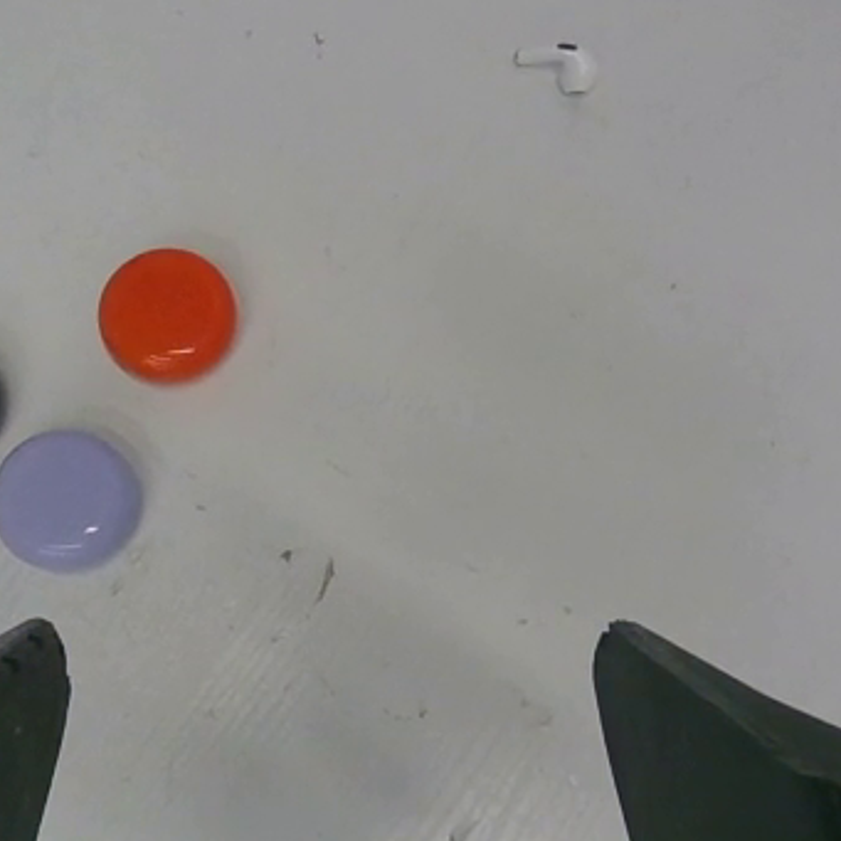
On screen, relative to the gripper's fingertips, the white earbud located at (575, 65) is higher.
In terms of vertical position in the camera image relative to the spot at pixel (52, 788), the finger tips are further up.
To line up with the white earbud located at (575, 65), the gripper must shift right.
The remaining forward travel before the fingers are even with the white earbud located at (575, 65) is 29.4 cm.
